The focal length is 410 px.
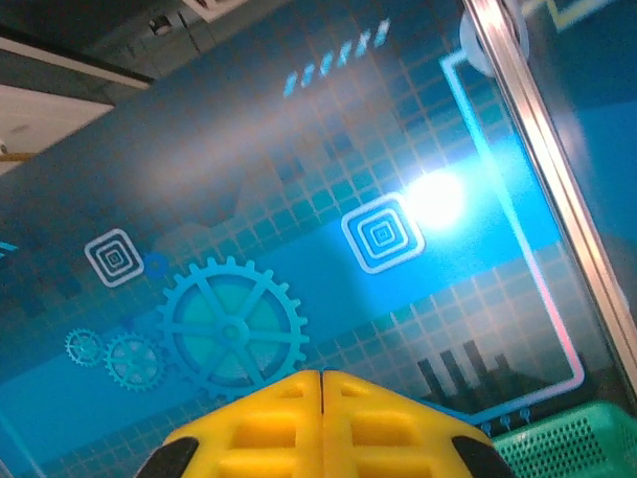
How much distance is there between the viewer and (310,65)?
0.64 meters

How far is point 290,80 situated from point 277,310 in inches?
15.39

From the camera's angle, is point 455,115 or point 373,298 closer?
point 455,115

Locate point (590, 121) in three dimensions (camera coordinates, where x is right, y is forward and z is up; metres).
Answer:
(0.340, 0.508, 0.147)

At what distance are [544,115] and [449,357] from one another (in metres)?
0.42

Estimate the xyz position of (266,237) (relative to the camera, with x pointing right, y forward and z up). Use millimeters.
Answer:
(-90, 710, 2)

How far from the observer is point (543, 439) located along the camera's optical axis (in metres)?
0.71

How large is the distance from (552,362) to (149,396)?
75.0cm

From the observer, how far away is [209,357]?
76.7cm

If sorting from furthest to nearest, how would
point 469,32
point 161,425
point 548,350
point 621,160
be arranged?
point 161,425, point 548,350, point 469,32, point 621,160

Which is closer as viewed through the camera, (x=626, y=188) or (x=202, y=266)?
(x=626, y=188)

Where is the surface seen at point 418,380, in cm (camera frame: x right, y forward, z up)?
(18.1, 73.7, -25.5)

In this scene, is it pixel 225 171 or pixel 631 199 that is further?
pixel 225 171

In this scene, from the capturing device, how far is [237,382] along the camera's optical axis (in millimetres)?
773

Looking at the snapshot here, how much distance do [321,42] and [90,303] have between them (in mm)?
623

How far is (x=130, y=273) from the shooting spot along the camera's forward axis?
0.75 meters

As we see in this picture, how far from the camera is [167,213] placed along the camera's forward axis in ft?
2.35

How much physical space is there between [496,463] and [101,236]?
2.615 feet

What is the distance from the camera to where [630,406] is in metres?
0.70

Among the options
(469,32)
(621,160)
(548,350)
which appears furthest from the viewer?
(548,350)

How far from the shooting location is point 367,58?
2.072 feet

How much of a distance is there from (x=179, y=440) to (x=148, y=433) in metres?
0.89

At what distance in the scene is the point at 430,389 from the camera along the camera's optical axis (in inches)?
29.07
